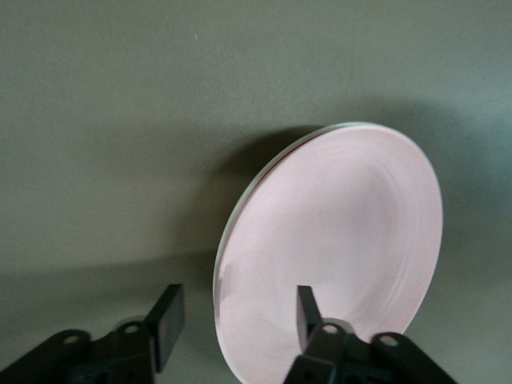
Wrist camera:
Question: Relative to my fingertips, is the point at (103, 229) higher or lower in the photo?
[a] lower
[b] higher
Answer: b

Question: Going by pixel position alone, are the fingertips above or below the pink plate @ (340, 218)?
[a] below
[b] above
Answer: a

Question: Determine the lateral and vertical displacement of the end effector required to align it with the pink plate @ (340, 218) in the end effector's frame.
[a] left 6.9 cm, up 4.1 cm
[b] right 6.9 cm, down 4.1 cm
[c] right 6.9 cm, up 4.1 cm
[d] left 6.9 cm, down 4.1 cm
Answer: c

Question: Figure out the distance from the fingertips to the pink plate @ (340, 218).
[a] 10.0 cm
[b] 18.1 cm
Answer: a

